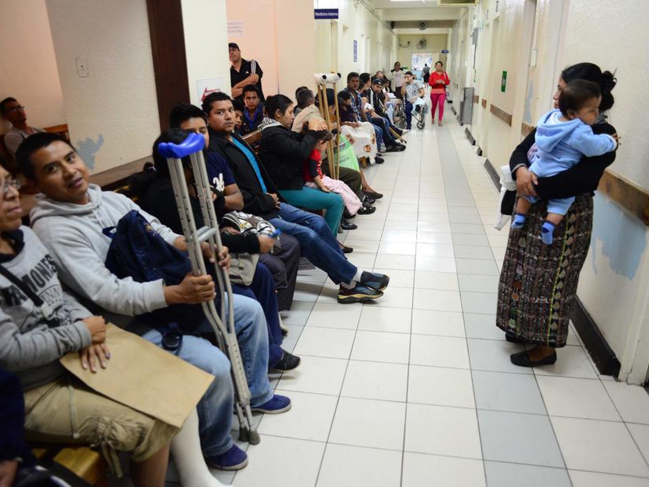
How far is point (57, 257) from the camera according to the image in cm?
174

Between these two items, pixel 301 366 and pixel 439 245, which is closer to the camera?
pixel 301 366

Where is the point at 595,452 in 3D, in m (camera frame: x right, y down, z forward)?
(1.14, 0.88, 2.08)

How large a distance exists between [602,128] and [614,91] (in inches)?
27.1

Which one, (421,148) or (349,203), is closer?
(349,203)

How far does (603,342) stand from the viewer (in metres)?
2.66

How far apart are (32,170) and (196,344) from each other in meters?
0.85

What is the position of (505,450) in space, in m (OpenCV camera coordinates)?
(0.77, 0.87, 2.10)

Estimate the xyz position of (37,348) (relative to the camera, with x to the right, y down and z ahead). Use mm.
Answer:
(-849, 310, 1493)

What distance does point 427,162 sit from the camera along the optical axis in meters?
8.20

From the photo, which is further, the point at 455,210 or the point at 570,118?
the point at 455,210

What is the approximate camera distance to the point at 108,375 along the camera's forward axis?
160 cm

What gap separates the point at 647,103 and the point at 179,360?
2398 mm

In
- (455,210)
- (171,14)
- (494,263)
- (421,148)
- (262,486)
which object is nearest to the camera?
(262,486)

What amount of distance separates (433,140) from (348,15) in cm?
320

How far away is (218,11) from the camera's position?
396 cm

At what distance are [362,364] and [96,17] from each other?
2.63m

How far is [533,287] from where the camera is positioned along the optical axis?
252 centimetres

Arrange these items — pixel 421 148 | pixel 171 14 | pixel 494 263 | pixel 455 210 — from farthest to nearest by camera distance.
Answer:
1. pixel 421 148
2. pixel 455 210
3. pixel 494 263
4. pixel 171 14

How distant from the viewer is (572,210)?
2.37m

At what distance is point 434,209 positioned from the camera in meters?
5.59

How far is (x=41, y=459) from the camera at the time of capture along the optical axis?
1.50 metres

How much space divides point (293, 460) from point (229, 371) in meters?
0.50
